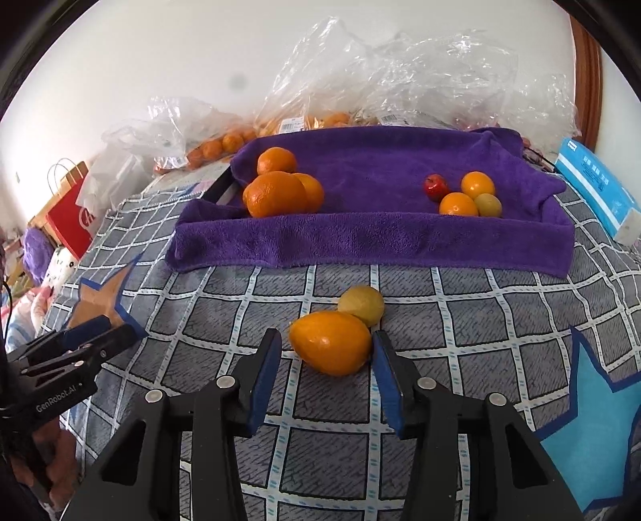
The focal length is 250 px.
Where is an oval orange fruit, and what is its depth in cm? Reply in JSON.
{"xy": [332, 340], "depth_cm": 10.6}
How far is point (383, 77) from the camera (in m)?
0.28
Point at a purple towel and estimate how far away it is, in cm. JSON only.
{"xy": [377, 216], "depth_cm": 14.4}
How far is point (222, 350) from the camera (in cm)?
13.6
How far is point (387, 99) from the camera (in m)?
0.28
